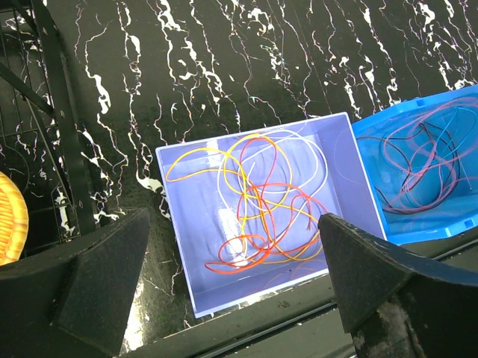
<question>What is the projected distance from the fingertips to the periwinkle plastic bin @ (203, 221) along the approach direction? Use m. No need to be exact. Answer in JSON.</question>
<answer>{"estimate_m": 0.11}</answer>
<question>What is the depth gap between the gripper fingertips and the woven orange basket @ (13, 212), along the approach direction only? Use m. No need to be exact. Answer in JSON.</question>
<answer>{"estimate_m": 0.06}</answer>
<question>State whether the woven orange basket appears left or right of the gripper. Answer in JSON.</question>
<answer>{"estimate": "left"}</answer>
<question>Relative to my fingertips, how far to the side is the periwinkle plastic bin @ (203, 221)? Use m. No need to be exact. Answer in JSON. Positive means right.</question>
<answer>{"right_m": -0.04}</answer>
